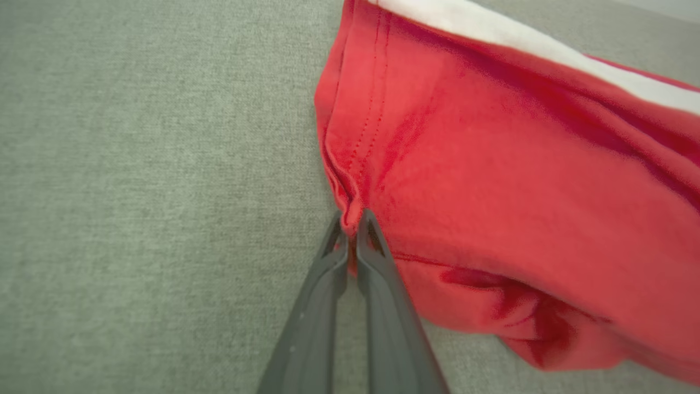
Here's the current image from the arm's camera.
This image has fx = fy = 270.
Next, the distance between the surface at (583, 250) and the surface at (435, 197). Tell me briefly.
Straight line: 2.3 in.
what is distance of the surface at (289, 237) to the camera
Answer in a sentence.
It's roughly 3.6 in from the lens.
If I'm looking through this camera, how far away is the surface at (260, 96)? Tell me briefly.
Looks like 4.3 in.
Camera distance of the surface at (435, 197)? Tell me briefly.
Roughly 3.8 in.
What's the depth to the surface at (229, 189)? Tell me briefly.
Looks like 3.7 in.
